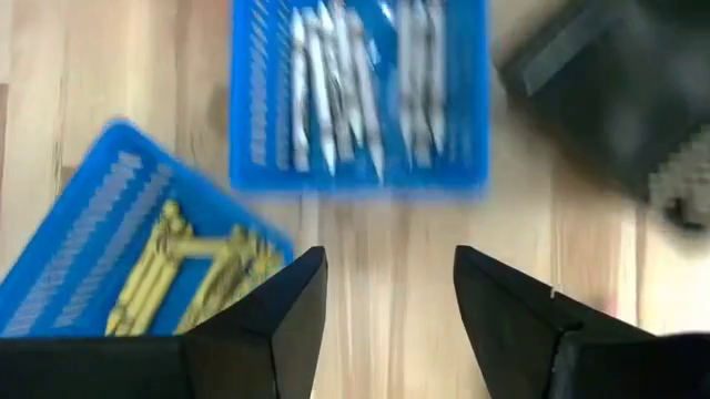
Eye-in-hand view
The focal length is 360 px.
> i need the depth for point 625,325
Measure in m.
Close to 0.061 m.
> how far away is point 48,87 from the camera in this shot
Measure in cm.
Point 48,87 sits about 24.1 cm away.
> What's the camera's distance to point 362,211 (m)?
It's about 0.213 m away.
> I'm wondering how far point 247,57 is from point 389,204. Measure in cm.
Close to 11.0 cm.
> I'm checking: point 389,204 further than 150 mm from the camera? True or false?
True
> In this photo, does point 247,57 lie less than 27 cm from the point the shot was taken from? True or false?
True
